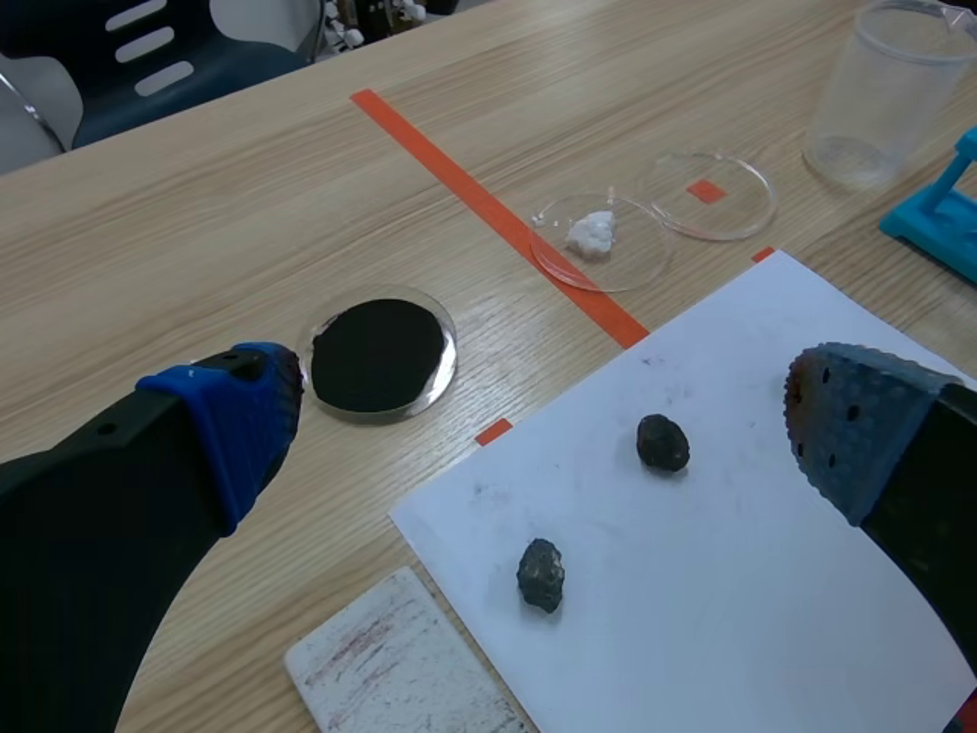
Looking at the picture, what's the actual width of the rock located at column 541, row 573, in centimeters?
2.0cm
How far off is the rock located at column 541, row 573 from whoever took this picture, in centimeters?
25.1cm
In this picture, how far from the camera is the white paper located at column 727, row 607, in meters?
0.261m
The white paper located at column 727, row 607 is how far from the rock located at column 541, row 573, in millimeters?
85mm
